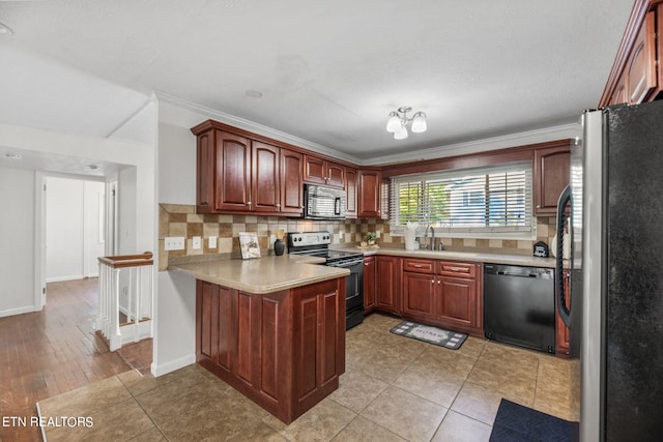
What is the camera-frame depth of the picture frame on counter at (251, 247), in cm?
298.6
